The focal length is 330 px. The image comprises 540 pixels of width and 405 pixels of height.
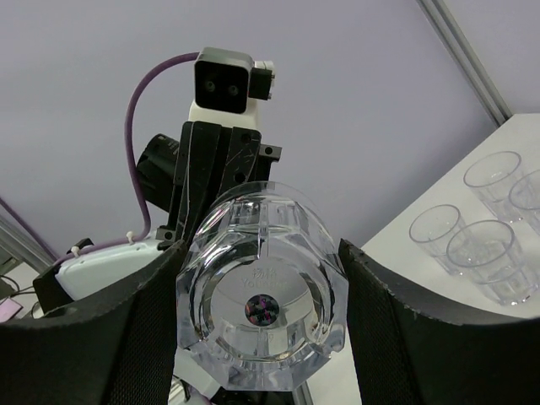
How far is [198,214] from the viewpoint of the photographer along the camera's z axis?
0.222m

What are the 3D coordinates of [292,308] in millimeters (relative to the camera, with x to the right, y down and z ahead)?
(8, 35, 109)

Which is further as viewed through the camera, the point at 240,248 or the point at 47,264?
the point at 47,264

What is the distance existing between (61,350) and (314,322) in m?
0.079

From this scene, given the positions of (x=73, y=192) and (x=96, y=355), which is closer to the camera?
(x=96, y=355)

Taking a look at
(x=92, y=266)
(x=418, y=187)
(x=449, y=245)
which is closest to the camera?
(x=92, y=266)

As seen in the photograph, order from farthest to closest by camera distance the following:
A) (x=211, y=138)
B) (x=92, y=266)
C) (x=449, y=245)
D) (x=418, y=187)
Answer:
1. (x=418, y=187)
2. (x=449, y=245)
3. (x=92, y=266)
4. (x=211, y=138)

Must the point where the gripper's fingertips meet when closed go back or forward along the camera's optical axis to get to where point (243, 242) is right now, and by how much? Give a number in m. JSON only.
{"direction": "back", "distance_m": 0.045}

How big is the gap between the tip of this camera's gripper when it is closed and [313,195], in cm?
66.4

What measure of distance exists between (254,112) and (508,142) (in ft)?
2.204

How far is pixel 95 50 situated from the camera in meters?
0.663

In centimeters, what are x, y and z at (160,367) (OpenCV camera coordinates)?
(-2.6, 3.9, 7.9)

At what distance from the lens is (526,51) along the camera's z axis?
0.626m

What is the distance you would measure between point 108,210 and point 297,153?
0.454m

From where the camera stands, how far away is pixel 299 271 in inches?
4.12

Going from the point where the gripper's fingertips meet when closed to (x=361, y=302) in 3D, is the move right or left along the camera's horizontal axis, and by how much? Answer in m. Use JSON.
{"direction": "right", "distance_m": 0.025}

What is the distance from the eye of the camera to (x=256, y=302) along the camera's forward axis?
4.26 inches

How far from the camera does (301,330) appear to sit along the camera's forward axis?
0.110 m

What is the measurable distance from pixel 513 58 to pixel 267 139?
20.81 inches

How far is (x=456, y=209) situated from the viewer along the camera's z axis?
506mm

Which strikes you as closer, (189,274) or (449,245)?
(189,274)

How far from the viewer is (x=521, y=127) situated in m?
0.694

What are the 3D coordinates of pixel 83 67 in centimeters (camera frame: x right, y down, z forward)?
(-37.9, -27.8, 66.9)

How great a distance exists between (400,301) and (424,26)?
83.7 centimetres

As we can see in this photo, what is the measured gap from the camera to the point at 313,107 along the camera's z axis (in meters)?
0.750

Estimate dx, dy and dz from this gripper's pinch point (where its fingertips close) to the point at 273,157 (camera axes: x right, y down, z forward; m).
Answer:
(0.006, -0.057, 0.111)

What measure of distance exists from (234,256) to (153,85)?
0.691m
